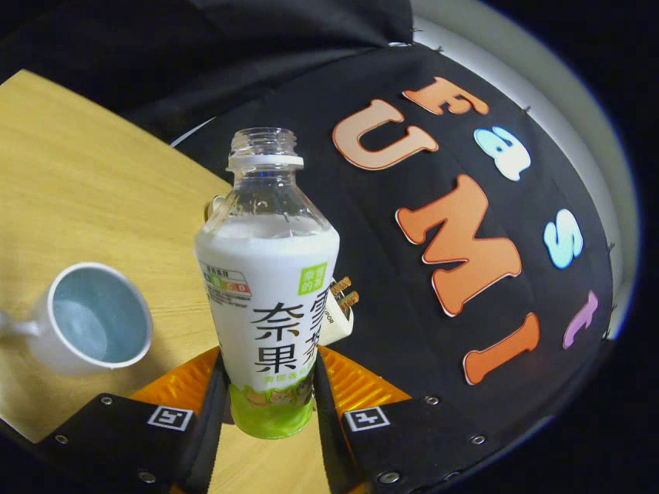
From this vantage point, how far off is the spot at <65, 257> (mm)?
About 154 mm.
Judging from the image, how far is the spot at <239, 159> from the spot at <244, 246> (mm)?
Roughly 36 mm in a straight line.
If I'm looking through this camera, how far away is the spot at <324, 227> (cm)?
It's 8.9 cm away.
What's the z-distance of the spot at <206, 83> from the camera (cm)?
About 65.4 cm.
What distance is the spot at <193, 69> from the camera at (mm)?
I'd say 576 mm.
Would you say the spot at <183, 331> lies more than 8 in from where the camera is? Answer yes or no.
yes
